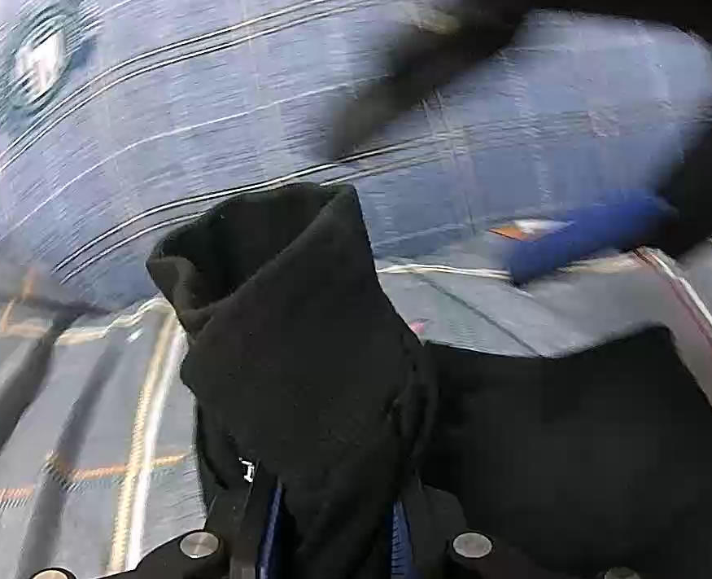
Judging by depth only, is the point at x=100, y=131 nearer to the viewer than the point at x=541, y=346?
no
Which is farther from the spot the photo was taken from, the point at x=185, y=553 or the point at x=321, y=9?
the point at x=321, y=9
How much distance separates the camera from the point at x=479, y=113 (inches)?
about 16.4 inches
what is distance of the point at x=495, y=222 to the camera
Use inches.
about 17.7 inches
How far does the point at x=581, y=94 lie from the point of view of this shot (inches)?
about 16.1 inches
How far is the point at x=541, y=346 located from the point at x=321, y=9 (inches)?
about 13.2 inches
